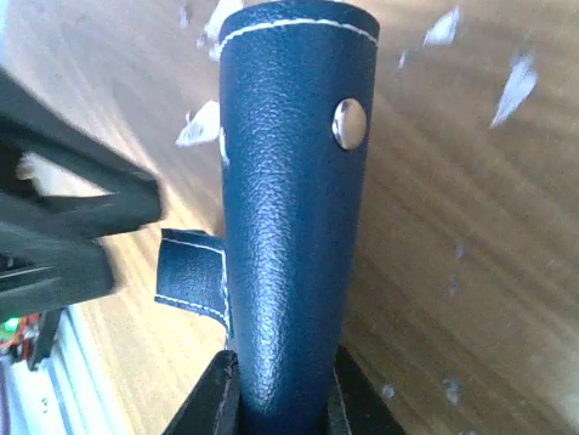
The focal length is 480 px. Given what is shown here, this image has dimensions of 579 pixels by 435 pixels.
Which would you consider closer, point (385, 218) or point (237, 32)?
point (237, 32)

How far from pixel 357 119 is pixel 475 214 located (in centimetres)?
5.4

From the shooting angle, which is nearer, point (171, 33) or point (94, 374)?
point (171, 33)

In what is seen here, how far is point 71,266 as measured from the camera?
112mm

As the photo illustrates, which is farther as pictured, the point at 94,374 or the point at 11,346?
the point at 11,346

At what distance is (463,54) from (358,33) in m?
0.056

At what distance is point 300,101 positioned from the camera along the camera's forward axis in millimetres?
62

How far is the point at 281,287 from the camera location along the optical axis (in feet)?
0.213

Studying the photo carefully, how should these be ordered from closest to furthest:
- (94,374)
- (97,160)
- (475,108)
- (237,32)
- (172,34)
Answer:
(237,32), (475,108), (97,160), (172,34), (94,374)

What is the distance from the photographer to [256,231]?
65 mm

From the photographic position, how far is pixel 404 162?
0.393 ft

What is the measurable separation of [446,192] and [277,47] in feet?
0.211

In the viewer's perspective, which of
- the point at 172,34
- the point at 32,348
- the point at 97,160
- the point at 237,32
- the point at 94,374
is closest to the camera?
the point at 237,32

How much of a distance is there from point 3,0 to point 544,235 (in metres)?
0.615

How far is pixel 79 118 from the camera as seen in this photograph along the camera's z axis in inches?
11.95

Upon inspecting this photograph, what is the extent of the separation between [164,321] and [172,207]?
0.050 m

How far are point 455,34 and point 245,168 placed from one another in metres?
0.073

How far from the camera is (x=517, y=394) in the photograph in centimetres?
9.8

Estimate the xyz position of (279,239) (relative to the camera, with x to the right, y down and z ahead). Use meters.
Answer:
(-0.001, 0.003, 0.064)

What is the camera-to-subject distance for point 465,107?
108 millimetres

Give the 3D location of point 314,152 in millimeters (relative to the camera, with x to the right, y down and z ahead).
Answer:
(3, -9, 63)

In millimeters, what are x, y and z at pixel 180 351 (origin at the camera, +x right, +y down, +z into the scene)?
(-46, 56, 197)

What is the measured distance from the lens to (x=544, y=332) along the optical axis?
0.094 m
